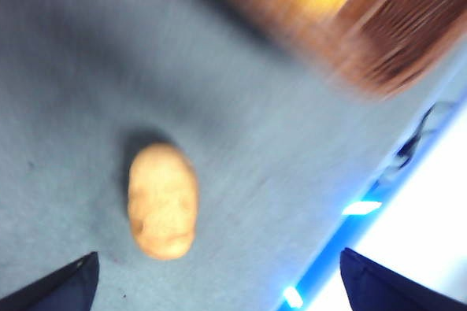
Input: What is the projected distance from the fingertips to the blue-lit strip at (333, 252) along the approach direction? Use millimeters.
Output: 199mm
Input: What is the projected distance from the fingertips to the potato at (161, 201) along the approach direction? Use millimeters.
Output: 154mm
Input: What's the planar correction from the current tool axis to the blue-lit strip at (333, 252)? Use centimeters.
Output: 11.3cm right and 11.3cm down
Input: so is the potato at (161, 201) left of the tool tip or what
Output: Yes
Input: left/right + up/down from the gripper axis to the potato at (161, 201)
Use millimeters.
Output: 48mm left and 39mm down
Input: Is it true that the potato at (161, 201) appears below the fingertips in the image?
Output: No
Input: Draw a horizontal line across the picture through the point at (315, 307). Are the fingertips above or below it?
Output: Above
